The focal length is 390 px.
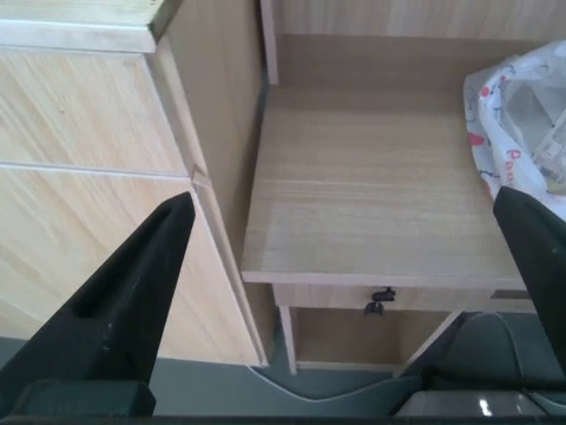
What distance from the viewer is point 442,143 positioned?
534mm

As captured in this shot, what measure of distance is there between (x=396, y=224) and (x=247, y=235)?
176 millimetres

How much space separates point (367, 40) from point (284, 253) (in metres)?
0.435

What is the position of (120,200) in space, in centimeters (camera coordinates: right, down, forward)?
(-16.7, -1.2, 41.4)

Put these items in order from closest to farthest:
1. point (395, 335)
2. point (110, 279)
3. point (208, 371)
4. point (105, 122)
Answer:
point (110, 279)
point (105, 122)
point (395, 335)
point (208, 371)

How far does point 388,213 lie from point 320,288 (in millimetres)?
125

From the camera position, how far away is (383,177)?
1.645ft

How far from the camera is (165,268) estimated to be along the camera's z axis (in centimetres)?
10.9

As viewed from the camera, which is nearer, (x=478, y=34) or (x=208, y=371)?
(x=478, y=34)

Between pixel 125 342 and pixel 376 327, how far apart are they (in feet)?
3.161

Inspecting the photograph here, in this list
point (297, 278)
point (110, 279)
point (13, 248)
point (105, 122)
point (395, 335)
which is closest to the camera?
point (110, 279)

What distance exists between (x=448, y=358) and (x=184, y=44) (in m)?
1.025

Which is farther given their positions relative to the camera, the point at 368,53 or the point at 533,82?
the point at 368,53

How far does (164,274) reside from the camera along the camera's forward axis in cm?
10.8

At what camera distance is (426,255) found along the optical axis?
0.436 m

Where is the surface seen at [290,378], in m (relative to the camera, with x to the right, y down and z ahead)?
(0.018, 0.435, 1.021)

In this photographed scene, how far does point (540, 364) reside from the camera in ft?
3.286

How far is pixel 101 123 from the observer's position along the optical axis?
1.067 ft

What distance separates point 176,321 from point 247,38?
50.7 cm

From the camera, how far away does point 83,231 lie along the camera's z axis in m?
0.482

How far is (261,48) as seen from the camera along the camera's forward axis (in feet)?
1.906

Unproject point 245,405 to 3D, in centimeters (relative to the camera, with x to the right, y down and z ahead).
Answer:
(-9.5, 48.9, 99.0)

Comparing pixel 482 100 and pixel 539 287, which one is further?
pixel 482 100
